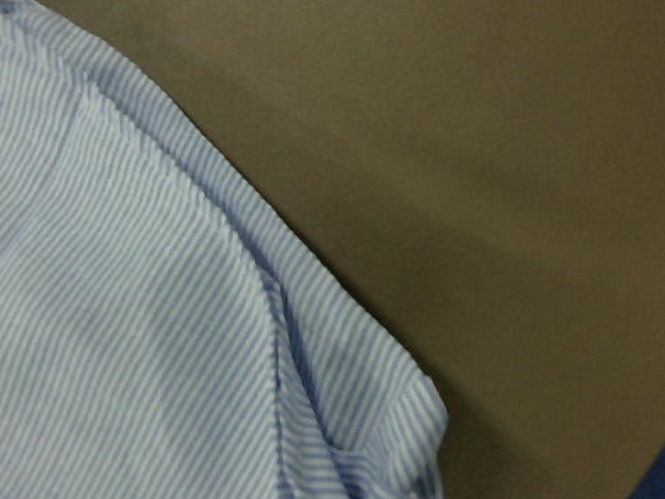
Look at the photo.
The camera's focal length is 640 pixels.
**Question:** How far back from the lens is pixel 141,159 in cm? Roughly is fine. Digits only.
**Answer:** 18

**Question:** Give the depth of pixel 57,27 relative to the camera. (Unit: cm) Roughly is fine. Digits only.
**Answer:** 19

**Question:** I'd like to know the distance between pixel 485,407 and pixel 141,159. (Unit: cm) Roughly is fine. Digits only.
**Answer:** 12

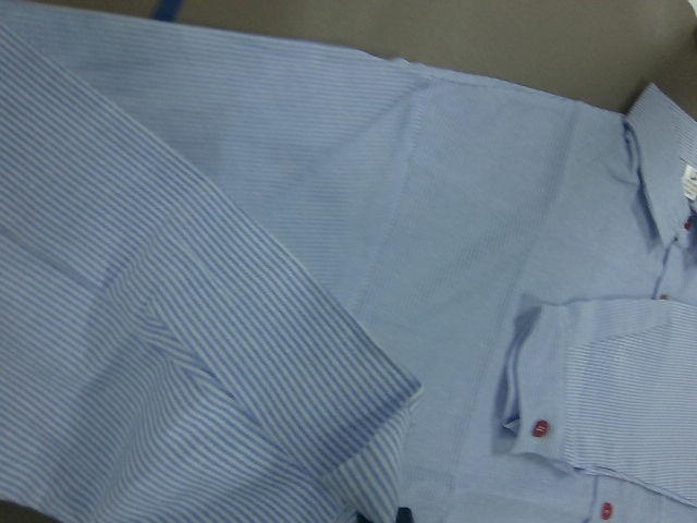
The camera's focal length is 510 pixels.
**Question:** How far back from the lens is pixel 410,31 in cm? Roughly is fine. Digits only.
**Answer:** 31

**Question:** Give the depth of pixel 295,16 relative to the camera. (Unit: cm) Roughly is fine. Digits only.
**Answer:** 27

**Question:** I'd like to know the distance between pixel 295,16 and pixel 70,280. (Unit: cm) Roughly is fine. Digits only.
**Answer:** 18

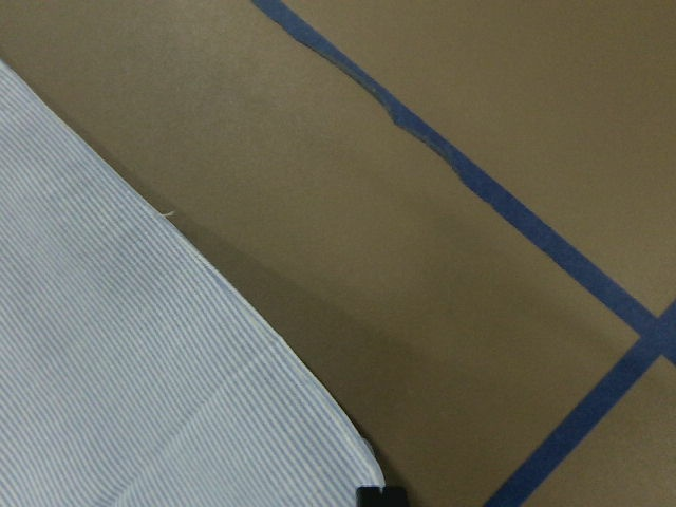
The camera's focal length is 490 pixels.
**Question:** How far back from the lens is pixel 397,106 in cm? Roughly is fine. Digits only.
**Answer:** 23

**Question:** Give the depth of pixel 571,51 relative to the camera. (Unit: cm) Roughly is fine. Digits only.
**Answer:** 22

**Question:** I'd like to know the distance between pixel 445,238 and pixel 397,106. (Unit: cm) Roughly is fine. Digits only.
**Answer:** 7

